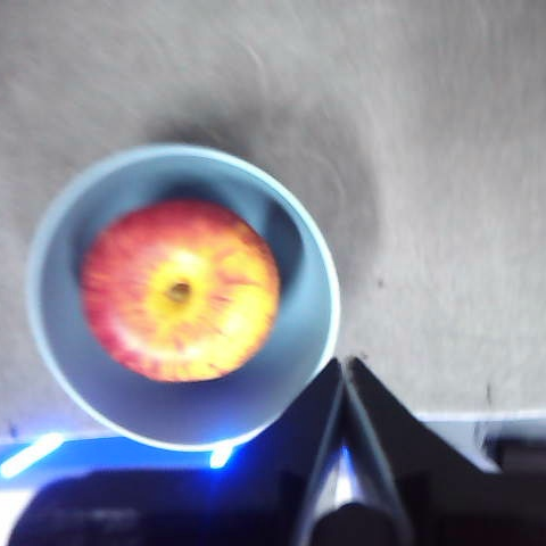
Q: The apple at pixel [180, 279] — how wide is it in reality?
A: 2.9 inches
